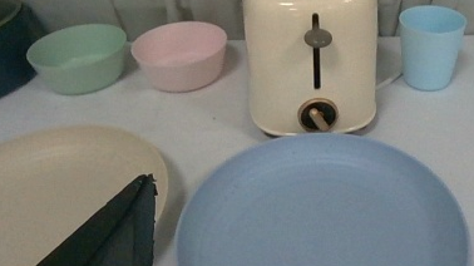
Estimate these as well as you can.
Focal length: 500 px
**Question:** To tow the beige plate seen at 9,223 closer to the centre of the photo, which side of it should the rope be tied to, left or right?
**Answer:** right

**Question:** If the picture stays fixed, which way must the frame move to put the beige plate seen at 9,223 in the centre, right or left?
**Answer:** left

